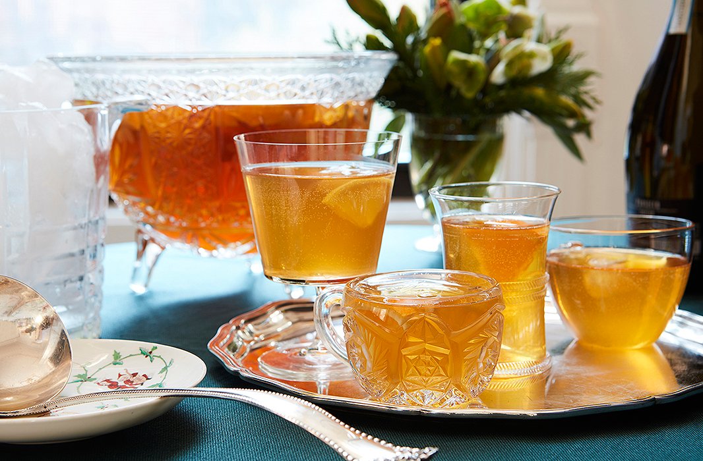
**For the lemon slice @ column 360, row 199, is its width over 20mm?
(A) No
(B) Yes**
B

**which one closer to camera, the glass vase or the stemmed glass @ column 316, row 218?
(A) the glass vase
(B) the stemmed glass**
B

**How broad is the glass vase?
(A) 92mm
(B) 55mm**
A

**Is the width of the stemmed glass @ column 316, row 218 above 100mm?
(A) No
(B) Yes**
A

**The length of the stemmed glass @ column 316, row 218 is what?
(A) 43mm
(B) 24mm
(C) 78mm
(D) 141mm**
D

